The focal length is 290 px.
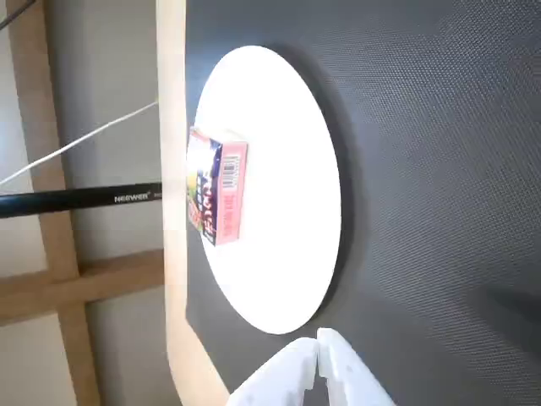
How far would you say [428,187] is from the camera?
93 millimetres

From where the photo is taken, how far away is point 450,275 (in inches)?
3.63

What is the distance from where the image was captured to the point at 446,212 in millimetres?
90

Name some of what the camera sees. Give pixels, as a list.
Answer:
- packet (218, 196)
- dish (287, 254)
- black rod (75, 201)

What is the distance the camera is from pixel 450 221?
0.295ft

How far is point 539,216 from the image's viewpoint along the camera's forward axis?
7.2cm

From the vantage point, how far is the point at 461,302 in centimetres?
9.1

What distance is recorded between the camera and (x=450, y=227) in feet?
0.296

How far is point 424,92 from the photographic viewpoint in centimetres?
9.0

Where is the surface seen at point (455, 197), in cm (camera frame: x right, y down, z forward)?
(6.2, -0.7, 8.8)
